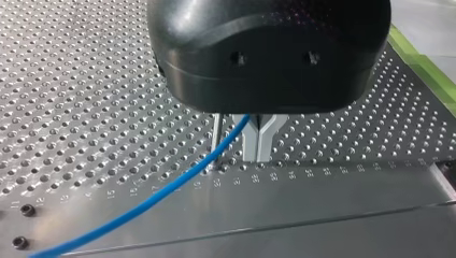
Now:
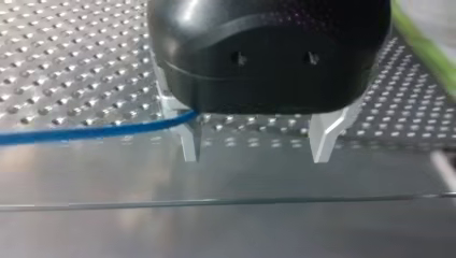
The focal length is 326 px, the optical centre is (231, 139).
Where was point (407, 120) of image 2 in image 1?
[403, 140]
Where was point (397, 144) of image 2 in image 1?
[397, 163]
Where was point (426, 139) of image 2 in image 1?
[423, 154]
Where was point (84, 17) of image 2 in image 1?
[126, 84]
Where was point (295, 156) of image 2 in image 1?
[309, 184]
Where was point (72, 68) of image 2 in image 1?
[125, 131]
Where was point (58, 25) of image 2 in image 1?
[108, 94]
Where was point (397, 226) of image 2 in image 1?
[399, 236]
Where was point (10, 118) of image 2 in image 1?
[88, 180]
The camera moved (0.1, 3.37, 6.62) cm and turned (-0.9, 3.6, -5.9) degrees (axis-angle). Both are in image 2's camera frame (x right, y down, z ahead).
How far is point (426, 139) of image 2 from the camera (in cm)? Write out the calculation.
Match in image 1: (423, 154)
Lens distortion: small
Corrected for the turn = (423, 154) rotated by (0.9, -3.6, 5.9) degrees = (394, 166)
Disparity in x = 394 - 426 = -32 px
Pixels from centre = 394 - 231 = 163 px
Depth = (focal length * move right - pixels from centre * move ahead) / disparity = (326 * 0.1 - 163 * 6.62) / (-32) = (32.6 - 1079.06) / (-32) = -1046.46 / (-32) = 32.7 cm
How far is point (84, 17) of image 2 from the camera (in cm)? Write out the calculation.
Match in image 1: (126, 84)
Lens distortion: small
Corrected for the turn = (126, 84) rotated by (0.9, -3.6, 5.9) degrees = (109, 66)
Disparity in y = 66 - 17 = 49 px
Pixels from centre = 66 - 139 = -73 px
Depth = (focal length * move down - pixels from centre * move ahead) / disparity = (326 * 3.37 - (-73) * 6.62) / 49 = (1098.62 - (-483.26)) / 49 = 1581.88 / 49 = 32.3 cm
